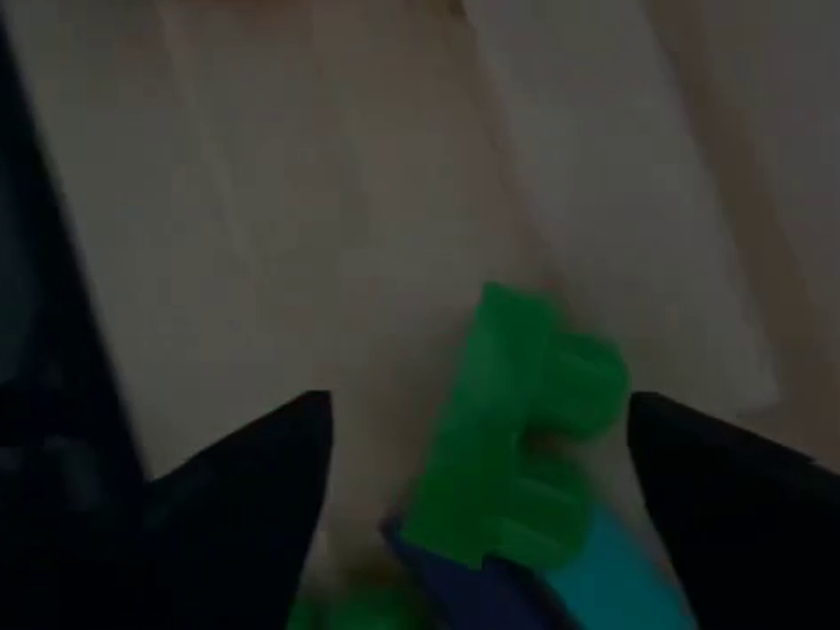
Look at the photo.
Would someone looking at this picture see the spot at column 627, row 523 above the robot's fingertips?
no
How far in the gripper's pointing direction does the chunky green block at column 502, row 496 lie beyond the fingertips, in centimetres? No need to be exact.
1
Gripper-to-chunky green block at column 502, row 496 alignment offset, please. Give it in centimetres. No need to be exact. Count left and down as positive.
(-1, 3)
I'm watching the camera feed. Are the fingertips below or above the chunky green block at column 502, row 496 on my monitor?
above
